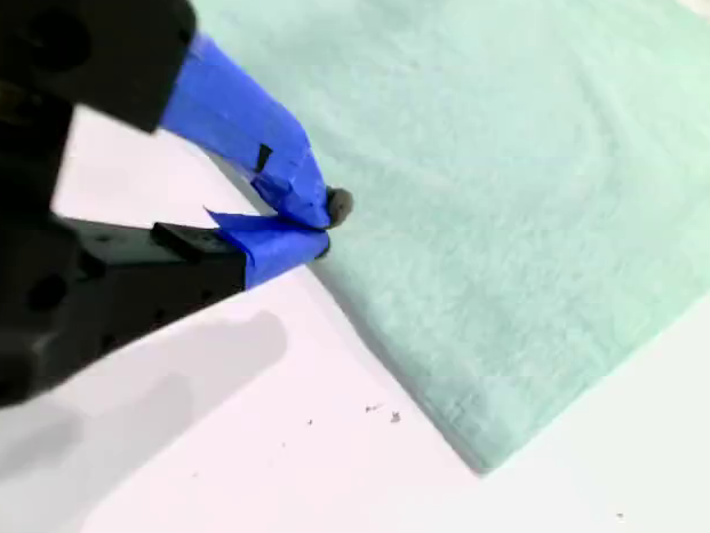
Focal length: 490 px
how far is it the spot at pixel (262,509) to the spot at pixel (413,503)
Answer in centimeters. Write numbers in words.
four centimetres
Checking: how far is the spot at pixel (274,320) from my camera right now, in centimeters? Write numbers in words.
seventeen centimetres
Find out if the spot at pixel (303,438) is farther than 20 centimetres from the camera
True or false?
false
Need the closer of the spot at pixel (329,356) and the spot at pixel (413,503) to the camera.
the spot at pixel (413,503)
